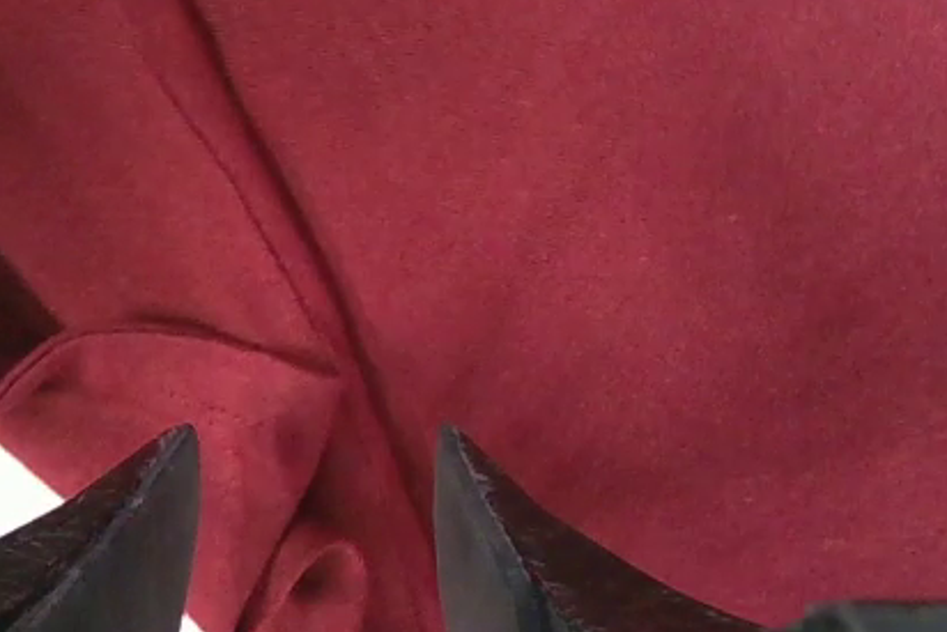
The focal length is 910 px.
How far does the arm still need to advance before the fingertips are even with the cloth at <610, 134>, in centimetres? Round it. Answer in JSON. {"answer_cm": 4}
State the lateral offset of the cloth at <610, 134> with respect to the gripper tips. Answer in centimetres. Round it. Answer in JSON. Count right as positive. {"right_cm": 5}
